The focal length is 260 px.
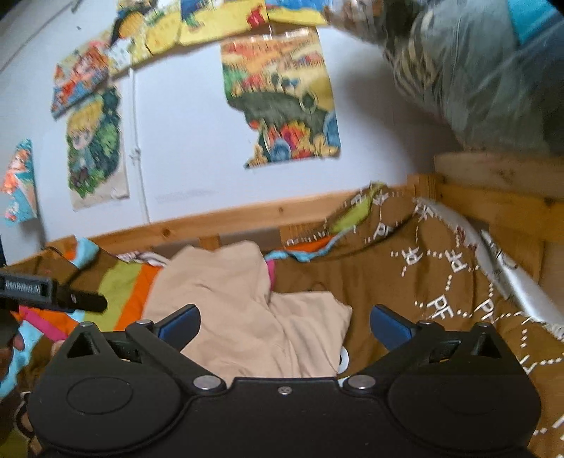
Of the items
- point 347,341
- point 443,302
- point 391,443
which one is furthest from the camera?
point 347,341

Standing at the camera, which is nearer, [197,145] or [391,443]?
[391,443]

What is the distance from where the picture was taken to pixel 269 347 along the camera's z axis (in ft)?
0.880

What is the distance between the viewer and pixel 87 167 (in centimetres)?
61.7

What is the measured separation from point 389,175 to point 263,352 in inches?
20.80

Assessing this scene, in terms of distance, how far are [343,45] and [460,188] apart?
0.458 meters

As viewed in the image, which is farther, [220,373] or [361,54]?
[361,54]

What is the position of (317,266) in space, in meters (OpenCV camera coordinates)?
(0.057, 0.043, 0.471)

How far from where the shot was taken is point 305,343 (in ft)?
0.932

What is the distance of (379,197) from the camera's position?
1.492ft

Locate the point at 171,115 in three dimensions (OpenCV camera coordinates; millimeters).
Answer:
(-302, -336, 589)

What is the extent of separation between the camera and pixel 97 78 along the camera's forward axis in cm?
53.7

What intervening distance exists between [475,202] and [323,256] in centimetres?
30.9

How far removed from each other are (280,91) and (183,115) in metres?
0.254

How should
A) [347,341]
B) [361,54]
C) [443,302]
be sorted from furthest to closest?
[361,54]
[347,341]
[443,302]

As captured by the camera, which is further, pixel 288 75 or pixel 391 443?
pixel 288 75

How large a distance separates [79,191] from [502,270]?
1.047 meters

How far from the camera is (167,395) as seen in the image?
4.7 centimetres

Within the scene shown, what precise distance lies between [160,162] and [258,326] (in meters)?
0.542

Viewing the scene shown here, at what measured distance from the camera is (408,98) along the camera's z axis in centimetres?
46.1

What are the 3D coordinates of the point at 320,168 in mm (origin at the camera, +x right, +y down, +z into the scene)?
(84, -178, 613)

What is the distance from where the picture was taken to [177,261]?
42.4 centimetres

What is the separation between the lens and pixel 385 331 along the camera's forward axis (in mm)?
111
